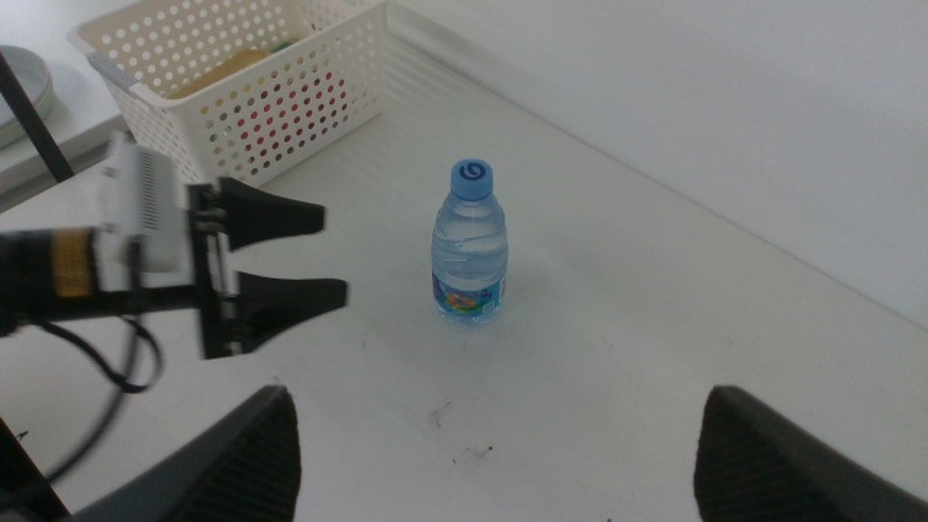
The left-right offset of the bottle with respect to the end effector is 0.1in to the left.
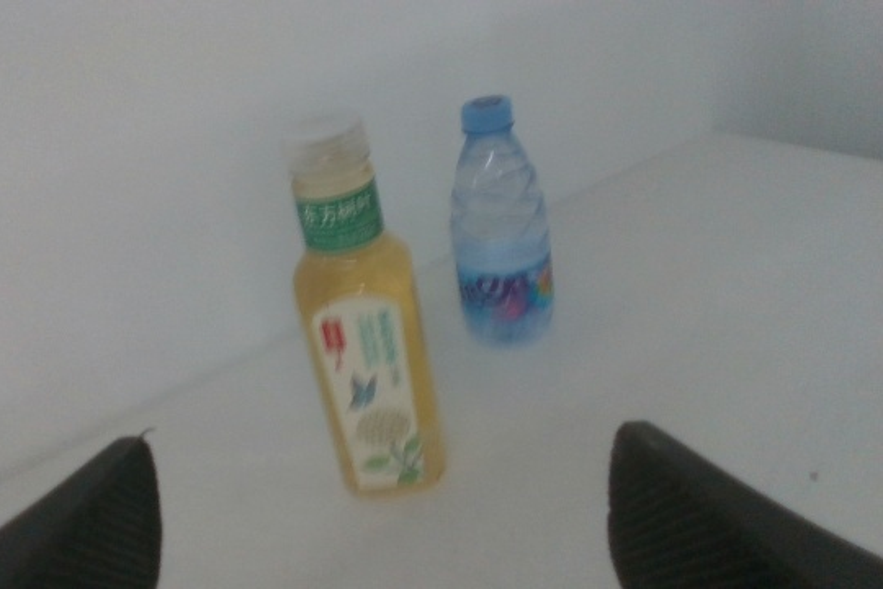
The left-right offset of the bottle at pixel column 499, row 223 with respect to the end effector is 3.4in to the right.
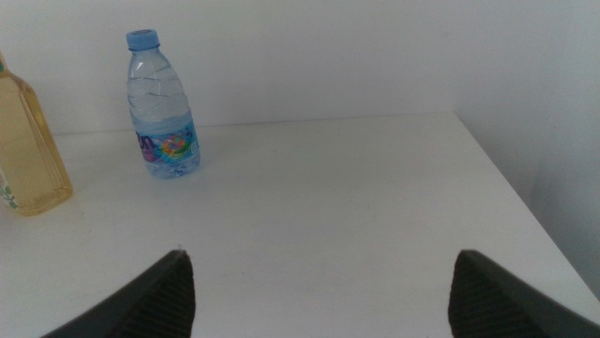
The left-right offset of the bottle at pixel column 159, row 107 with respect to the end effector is 6.5in to the left.
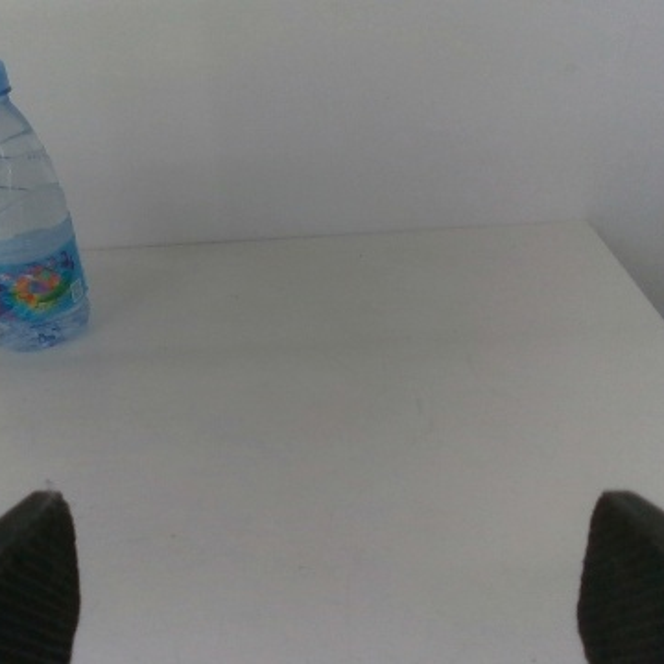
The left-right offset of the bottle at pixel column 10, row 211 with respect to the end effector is 6.5in to the left.
